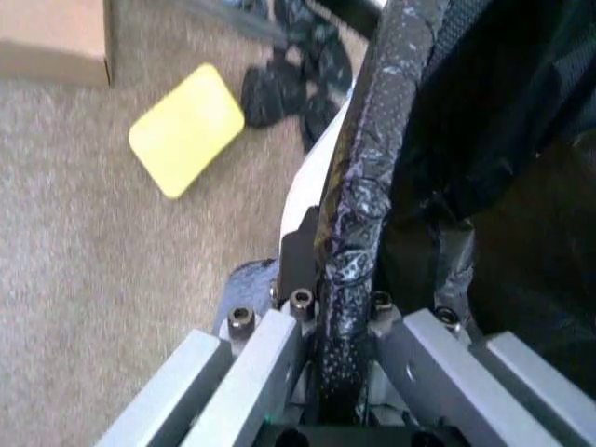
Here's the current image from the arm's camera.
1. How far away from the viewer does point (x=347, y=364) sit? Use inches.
approximately 3.2 in
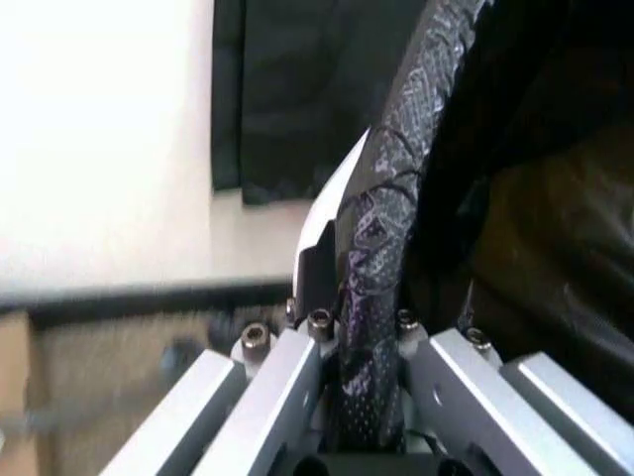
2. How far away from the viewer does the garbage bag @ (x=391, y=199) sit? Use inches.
approximately 3.2 in
